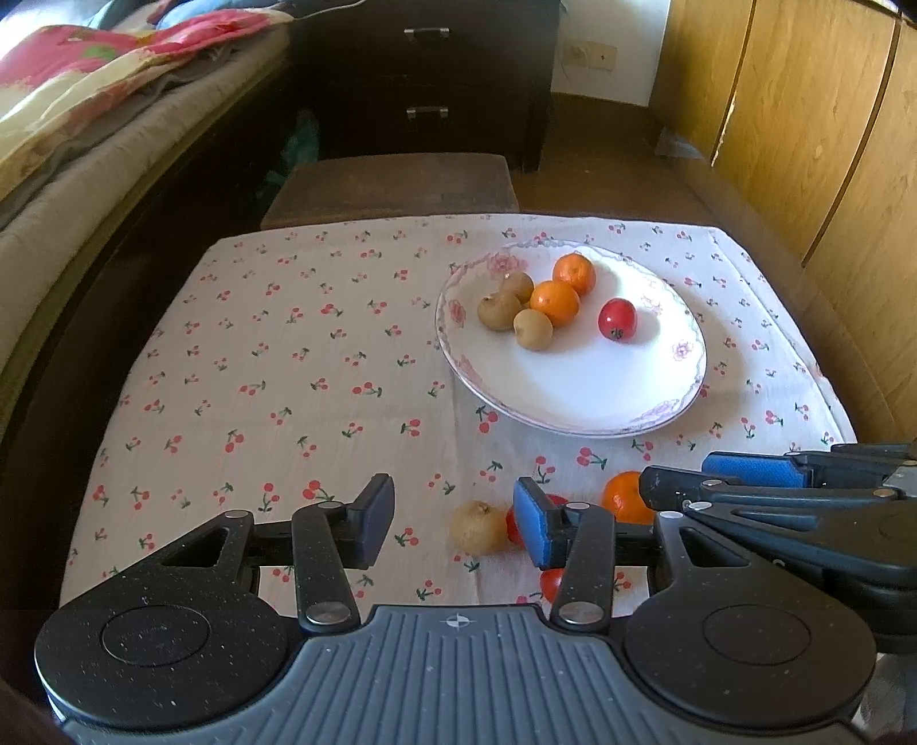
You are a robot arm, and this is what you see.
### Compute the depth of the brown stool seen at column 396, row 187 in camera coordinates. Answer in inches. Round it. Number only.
17

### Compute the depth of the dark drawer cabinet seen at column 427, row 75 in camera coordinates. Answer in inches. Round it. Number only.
30

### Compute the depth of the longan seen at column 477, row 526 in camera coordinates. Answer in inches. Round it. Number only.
8

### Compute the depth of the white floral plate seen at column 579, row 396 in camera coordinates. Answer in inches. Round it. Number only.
11

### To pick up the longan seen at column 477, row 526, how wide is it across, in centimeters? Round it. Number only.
3

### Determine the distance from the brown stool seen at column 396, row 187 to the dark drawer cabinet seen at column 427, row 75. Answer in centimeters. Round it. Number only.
55

